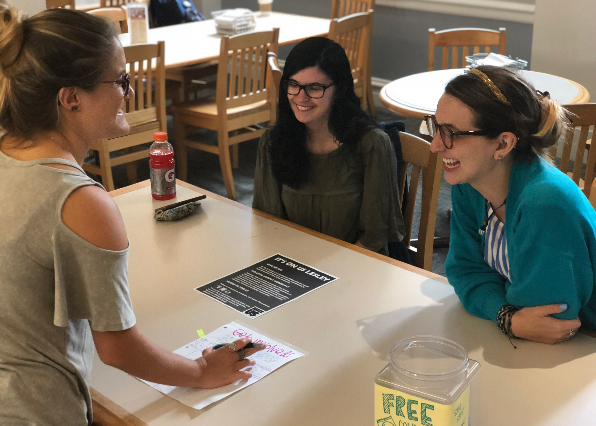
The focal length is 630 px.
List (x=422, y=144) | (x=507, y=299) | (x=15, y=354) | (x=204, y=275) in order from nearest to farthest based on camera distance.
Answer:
(x=15, y=354), (x=507, y=299), (x=204, y=275), (x=422, y=144)

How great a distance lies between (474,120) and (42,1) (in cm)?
510

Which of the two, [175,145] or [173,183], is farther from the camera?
[175,145]

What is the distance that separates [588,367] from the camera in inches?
45.4

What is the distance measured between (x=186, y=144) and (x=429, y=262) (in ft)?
7.75

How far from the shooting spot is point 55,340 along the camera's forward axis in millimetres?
1010

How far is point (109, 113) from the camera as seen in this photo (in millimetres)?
1053

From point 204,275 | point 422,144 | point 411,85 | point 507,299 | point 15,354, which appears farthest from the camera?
point 411,85

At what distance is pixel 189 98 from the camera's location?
5656 millimetres

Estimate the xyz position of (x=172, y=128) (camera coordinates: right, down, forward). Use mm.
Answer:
(-1013, -681, 5051)

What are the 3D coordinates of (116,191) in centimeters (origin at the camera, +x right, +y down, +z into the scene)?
(-60, -7, 206)

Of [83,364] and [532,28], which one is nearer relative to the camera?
[83,364]

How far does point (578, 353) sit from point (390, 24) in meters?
4.53

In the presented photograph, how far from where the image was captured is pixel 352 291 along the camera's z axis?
1.45 m

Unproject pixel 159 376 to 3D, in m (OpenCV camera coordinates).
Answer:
(-0.24, 0.28, 1.08)

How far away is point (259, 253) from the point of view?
5.42ft

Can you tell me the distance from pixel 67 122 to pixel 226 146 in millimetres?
2783

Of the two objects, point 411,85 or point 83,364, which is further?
point 411,85

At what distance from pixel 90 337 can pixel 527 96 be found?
950 mm

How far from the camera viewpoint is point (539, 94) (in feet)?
4.21

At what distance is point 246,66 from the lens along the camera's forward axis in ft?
20.3

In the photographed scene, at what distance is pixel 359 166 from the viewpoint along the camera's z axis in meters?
1.93

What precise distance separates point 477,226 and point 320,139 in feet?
2.31
